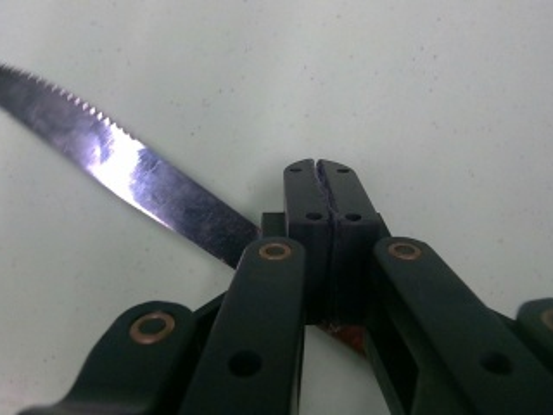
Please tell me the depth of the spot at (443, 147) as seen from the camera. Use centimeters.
Looks like 11.3 cm.
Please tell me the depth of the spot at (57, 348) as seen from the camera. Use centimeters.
Looks like 10.3 cm.
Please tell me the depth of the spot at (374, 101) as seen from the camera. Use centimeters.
Looks like 11.2 cm.
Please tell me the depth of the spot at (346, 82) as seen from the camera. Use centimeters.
Looks like 11.2 cm.
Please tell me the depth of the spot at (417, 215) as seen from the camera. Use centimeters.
Looks like 11.1 cm.
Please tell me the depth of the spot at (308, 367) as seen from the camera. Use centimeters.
Looks like 10.6 cm.
